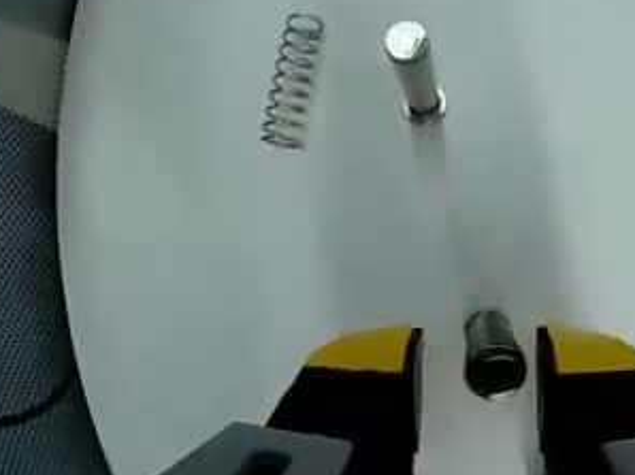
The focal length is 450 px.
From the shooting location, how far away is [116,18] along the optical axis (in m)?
0.216

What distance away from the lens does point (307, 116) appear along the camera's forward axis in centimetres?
17.6

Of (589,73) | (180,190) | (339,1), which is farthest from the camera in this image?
(180,190)

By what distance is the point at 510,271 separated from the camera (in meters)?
0.152

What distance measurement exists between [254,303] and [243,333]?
14 mm

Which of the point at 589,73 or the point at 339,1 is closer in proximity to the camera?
the point at 589,73

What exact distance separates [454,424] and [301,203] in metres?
0.103

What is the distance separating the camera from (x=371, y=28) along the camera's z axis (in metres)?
0.169

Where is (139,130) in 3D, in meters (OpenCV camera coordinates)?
(-0.089, -0.045, 0.204)

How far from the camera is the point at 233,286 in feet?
0.611

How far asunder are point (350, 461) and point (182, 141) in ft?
0.536

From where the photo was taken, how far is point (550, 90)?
0.147 meters

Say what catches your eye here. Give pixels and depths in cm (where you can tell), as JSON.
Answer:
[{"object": "loose spring", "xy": [290, 77], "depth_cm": 17.9}, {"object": "ribbed steel spring", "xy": [493, 365]}]

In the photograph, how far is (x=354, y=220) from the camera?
170mm

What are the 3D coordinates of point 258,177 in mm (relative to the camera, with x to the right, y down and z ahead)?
(-24, -23, 183)

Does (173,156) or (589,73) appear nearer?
(589,73)

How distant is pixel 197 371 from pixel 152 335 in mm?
27

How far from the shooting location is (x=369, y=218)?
16.8cm
